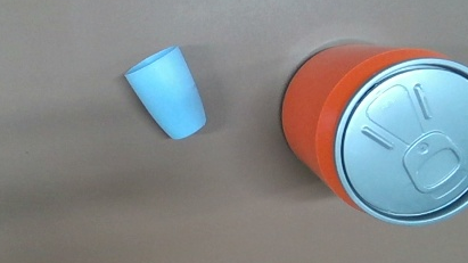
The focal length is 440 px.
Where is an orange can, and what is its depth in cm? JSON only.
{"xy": [397, 125], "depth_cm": 40.6}
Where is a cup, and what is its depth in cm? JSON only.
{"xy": [162, 80], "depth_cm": 53.6}
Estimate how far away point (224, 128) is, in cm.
61.7
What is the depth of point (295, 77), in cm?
58.1
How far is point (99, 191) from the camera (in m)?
0.638
